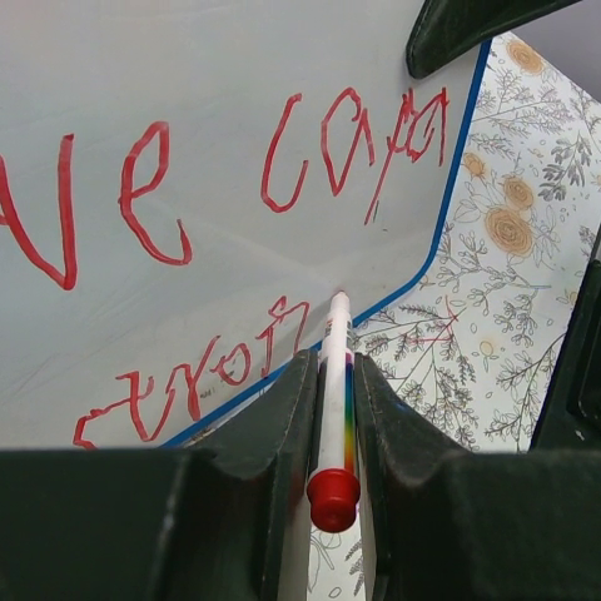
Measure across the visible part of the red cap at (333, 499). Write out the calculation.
Physical span: about 1.1 cm
Endpoints: (333, 468), (333, 532)
Span in the image = 532 - 468 = 64 px
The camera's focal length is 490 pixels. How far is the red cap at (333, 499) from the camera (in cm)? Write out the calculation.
Distance from the camera = focal length * physical span / span in the image = 490 * 1.1 / 64 = 8.4 cm
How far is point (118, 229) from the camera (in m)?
0.122
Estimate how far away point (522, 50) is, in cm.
45.0
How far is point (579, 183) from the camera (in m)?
0.392
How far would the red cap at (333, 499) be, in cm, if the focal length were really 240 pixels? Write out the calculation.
Distance from the camera = focal length * physical span / span in the image = 240 * 1.1 / 64 = 4.1 cm
